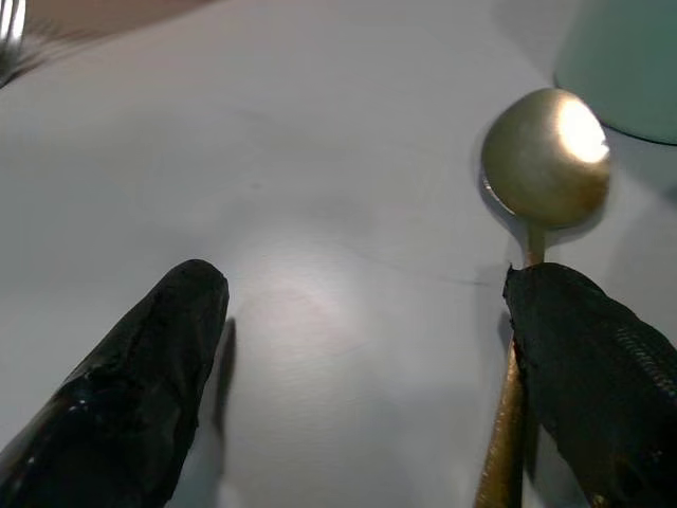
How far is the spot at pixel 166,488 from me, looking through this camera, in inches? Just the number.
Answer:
2.7
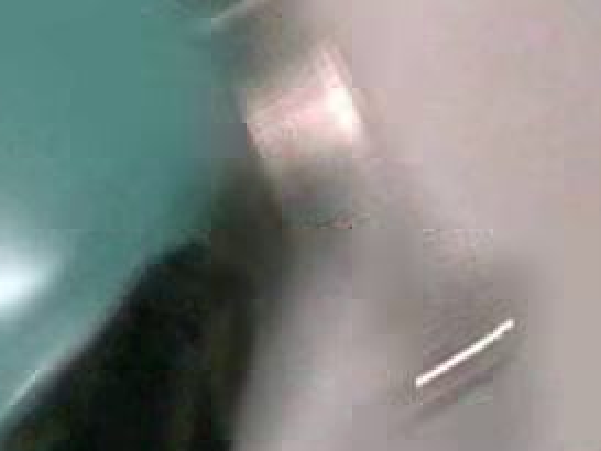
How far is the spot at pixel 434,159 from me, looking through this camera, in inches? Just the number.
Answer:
8.5
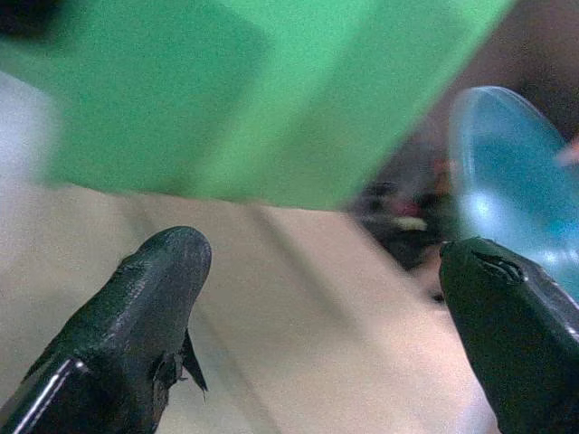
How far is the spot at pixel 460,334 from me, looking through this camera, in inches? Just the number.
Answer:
3.5
